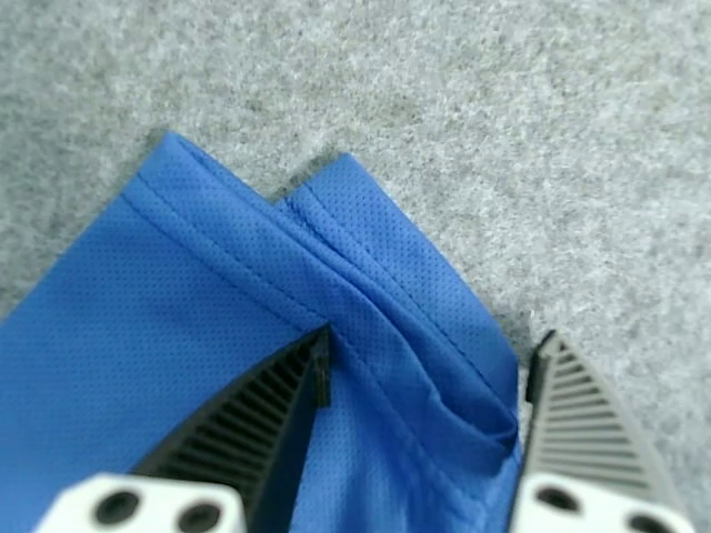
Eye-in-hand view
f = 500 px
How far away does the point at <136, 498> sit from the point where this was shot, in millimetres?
about 72 mm
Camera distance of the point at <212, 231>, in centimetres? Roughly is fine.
about 12 cm
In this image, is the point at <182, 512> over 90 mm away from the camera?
no
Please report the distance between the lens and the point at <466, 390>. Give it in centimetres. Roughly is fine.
about 13 cm
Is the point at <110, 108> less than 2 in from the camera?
no
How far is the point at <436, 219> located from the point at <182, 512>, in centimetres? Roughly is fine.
about 9 cm
